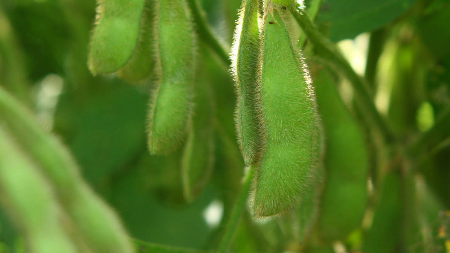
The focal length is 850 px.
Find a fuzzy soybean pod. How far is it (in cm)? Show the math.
Position in the image: (283, 121)
Opposite edges: (275, 10), (283, 211)
Apparent size = √((283 − 275)² + (211 − 10)²) = 201 px
True size ≈ 4.5 cm
Distance from the camera = focal length × true size / apparent size = 850 × 4.5 / 201 = 19.0 cm
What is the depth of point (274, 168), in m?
0.188
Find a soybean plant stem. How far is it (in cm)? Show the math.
Position in the image: (349, 73)
Opposite edges: (293, 4), (391, 139)
Apparent size = √((391 − 293)² + (139 − 4)²) = 167 px
True size ≈ 4.4 cm
Distance from the camera = focal length × true size / apparent size = 850 × 4.4 / 167 = 22.4 cm
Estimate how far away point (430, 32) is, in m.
0.254
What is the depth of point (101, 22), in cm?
20.9
